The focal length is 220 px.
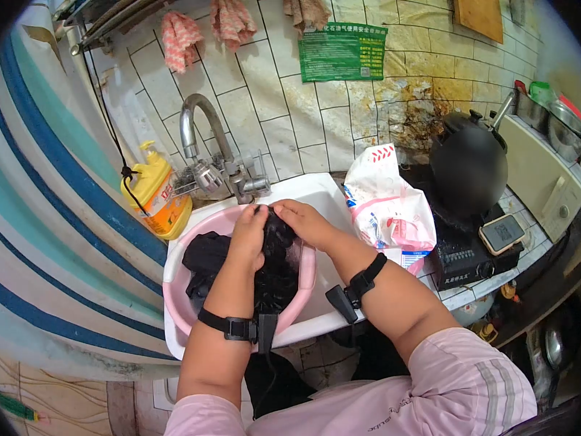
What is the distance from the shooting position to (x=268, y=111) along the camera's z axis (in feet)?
1.576

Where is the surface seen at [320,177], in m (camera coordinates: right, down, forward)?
(0.087, -0.117, 0.636)

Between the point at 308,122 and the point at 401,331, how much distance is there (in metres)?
0.482

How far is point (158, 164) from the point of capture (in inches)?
18.77

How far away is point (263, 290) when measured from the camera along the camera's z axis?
0.448m

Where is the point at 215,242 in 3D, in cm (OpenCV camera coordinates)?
(-16.9, 5.6, 48.6)

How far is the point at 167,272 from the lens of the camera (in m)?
0.458

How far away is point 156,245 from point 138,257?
0.068 metres

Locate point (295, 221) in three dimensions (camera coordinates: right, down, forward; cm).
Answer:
(0.9, 0.7, 39.5)

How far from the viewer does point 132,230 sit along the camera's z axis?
433mm

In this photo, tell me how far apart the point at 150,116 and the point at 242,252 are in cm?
41.5

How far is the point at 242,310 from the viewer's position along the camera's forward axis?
31.5 cm

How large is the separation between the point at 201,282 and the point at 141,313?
16.9 centimetres

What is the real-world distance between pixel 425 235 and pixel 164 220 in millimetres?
601

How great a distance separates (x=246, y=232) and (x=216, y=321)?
0.509ft

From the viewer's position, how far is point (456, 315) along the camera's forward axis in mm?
574

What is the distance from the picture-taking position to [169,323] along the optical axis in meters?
0.387

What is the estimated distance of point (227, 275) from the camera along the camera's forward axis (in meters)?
0.333
